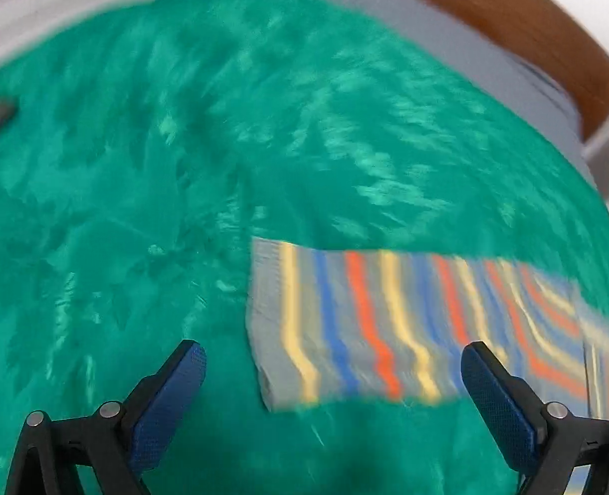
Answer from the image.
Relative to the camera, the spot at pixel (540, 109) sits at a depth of 909 mm.
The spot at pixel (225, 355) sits 152 mm from the camera.
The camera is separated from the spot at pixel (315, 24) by 517 mm.
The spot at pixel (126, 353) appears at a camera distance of 132 mm.
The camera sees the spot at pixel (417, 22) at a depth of 894 mm.
